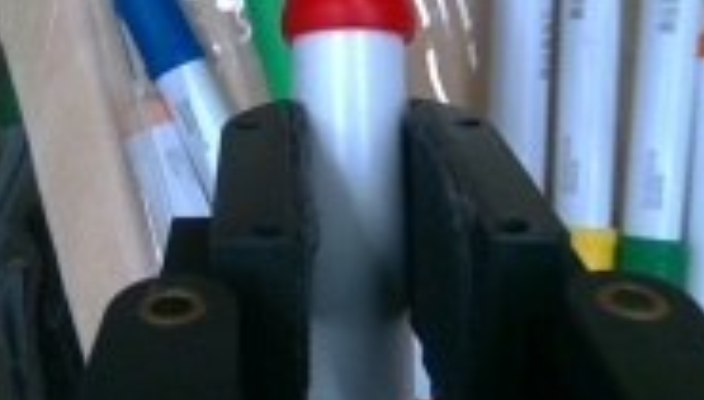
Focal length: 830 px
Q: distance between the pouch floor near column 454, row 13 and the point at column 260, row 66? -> Approx. 2.2 in
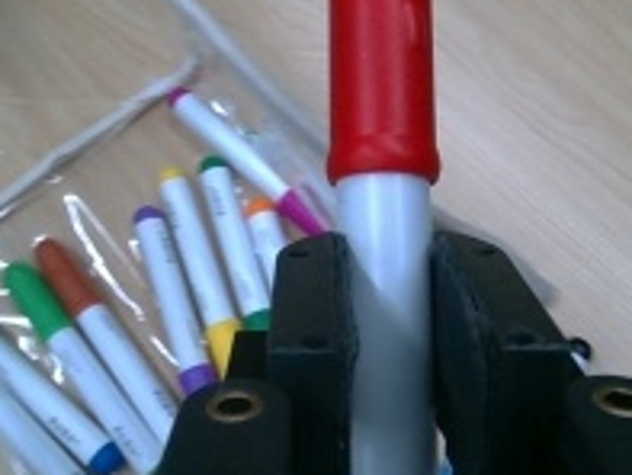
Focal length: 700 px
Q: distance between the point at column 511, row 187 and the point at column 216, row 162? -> Approx. 6.0 in
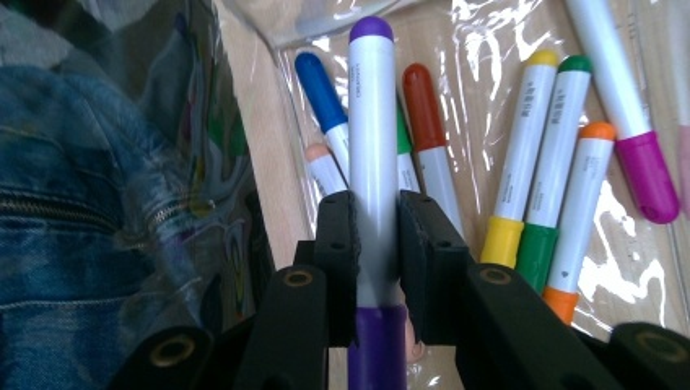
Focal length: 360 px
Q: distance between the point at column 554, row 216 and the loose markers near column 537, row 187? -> Approx. 0.7 in
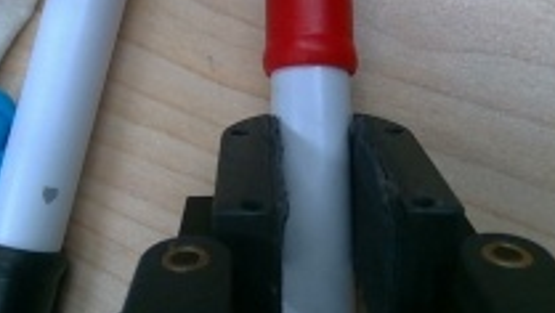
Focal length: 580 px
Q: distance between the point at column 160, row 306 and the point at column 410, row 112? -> Approx. 2.7 in
